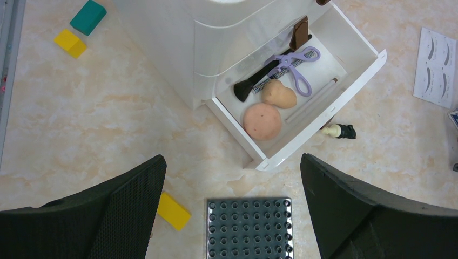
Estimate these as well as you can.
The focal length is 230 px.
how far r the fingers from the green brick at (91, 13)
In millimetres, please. 348 millimetres
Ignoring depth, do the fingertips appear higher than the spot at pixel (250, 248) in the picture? yes
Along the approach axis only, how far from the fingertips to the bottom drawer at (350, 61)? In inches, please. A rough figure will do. 10 inches
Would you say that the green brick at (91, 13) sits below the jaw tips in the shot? no
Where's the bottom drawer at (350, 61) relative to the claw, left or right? right
